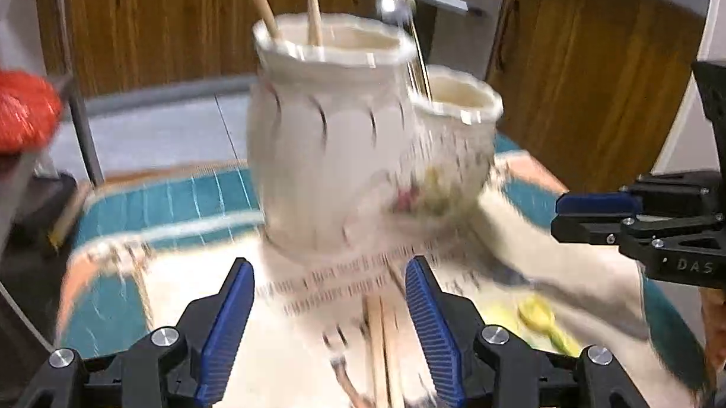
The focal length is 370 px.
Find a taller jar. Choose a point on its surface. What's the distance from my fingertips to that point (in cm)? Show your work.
Where the fingertips would meet: at (326, 273), depth ≈ 13.1 cm
Taller jar: at (333, 127), depth ≈ 16.6 cm
Forward = object depth - fingertip depth = 16.6 - 13.1 = 3.5 cm
Right of the fingertips ≈ 0.3 cm
Down from the fingertips ≈ -5.8 cm
Distance = √(forward² + right² + down²) = √(3.5² + 0.3² + (-5.8)²) = 6.8 cm
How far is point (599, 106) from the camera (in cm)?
47.1
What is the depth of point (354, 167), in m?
0.18
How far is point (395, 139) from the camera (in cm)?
18.1
